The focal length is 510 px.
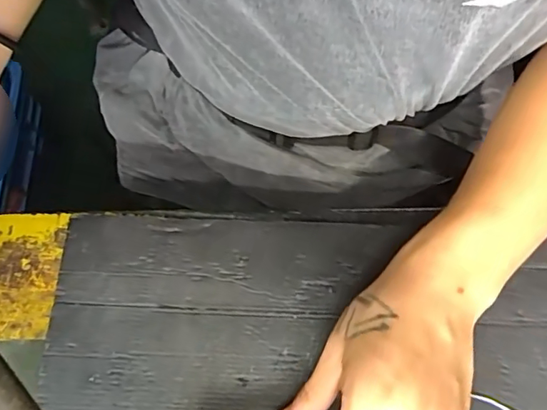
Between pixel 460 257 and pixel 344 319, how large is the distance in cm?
7.5

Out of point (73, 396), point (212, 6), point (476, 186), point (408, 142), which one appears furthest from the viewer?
point (408, 142)

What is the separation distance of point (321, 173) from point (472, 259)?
157 millimetres

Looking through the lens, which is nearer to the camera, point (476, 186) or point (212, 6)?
point (212, 6)

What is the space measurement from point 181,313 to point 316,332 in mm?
94

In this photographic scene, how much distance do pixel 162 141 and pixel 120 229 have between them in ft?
0.392

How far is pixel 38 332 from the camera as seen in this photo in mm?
353

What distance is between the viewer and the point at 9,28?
0.334 m

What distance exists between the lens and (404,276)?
0.285 m

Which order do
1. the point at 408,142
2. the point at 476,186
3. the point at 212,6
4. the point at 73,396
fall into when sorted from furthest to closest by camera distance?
the point at 408,142, the point at 73,396, the point at 476,186, the point at 212,6

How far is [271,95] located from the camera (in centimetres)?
34.2

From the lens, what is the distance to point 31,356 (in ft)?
1.129

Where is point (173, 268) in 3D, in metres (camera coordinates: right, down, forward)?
(-0.070, 0.045, 0.357)

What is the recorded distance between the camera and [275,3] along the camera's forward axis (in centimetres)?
25.8

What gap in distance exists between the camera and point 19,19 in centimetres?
34.1

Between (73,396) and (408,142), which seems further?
(408,142)

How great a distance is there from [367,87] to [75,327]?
0.252 meters

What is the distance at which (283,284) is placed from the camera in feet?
1.172

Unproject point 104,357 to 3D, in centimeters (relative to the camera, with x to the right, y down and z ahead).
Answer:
(-11.4, 10.4, 34.2)

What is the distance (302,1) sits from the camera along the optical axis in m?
0.259

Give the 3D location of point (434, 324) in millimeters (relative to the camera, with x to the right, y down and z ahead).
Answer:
(87, 64, 272)

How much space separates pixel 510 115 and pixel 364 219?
118mm

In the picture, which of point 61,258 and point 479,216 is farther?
point 61,258
